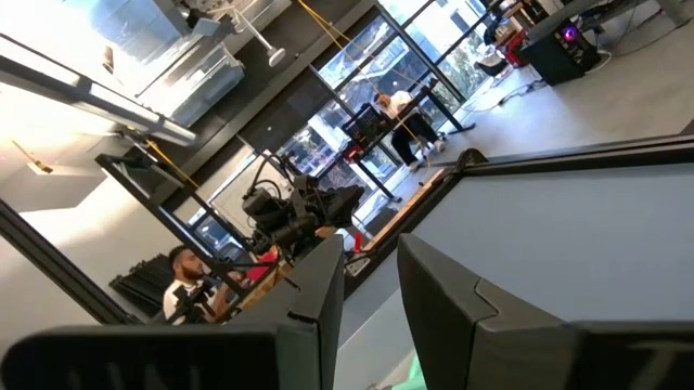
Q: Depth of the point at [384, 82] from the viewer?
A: 3.7 meters.
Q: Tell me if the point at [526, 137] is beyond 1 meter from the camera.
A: Yes.
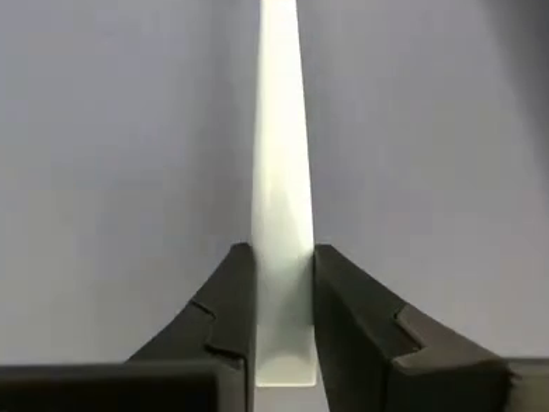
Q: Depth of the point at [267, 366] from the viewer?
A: 0.1 meters.
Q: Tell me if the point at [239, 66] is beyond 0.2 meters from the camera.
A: No.
